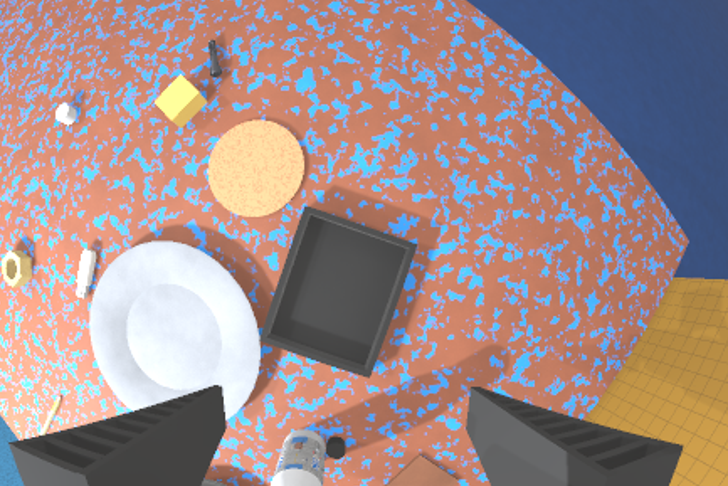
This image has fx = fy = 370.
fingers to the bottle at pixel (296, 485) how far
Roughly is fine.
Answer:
181 millimetres
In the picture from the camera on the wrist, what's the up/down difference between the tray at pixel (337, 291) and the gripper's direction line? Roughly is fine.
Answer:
Up 8 millimetres
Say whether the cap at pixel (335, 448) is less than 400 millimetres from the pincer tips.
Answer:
Yes
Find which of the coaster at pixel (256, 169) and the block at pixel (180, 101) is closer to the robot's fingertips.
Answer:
The coaster
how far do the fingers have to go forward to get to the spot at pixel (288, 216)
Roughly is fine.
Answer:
225 millimetres
